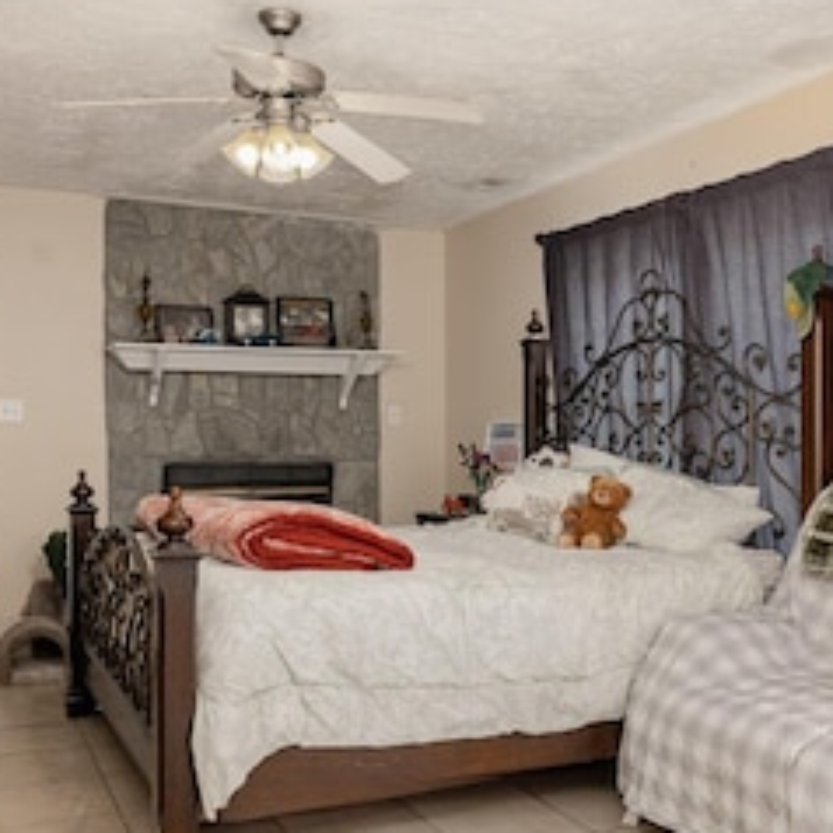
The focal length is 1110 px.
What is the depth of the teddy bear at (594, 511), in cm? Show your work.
Edges: (557, 528), (627, 529)
Physical size ≈ 25.0 cm
Apparent size = √((627 - 557)² + (529 - 528)²) = 70 px
Distance = focal length × physical size / apparent size = 1110 × 25.0 / 70 = 396.4 cm
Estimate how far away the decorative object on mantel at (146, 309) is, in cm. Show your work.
Edges: (145, 271), (145, 340)
Physical size ≈ 35.8 cm
Apparent size = 340 - 271 = 69 px
Distance = focal length × physical size / apparent size = 1110 × 35.8 / 69 = 575.9 cm
